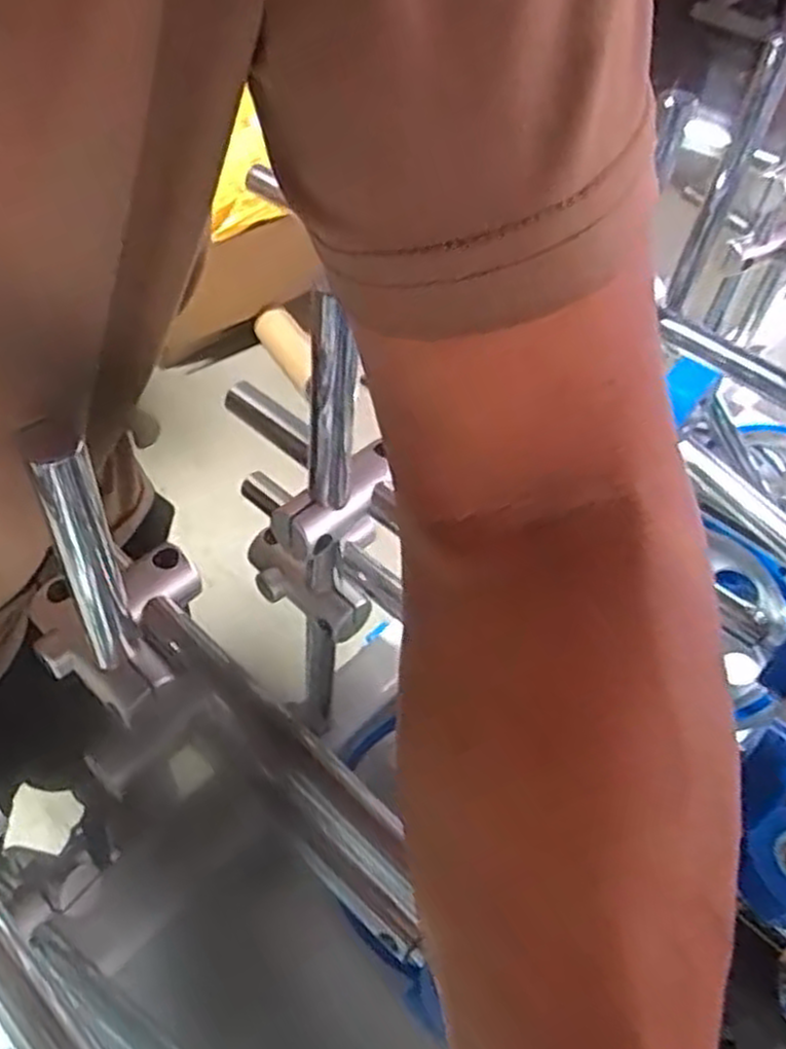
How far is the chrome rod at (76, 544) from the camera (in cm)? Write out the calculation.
Endpoints: (45, 419), (123, 663)
Real size ~ 10.5 cm
Size in the image = sqrt((123 - 45)**2 + (663 - 419)**2) = 256 px
Focal length ~ 810 px
Distance from the camera = focal length * real size / size in the image = 810 * 10.5 / 256 = 33.2 cm
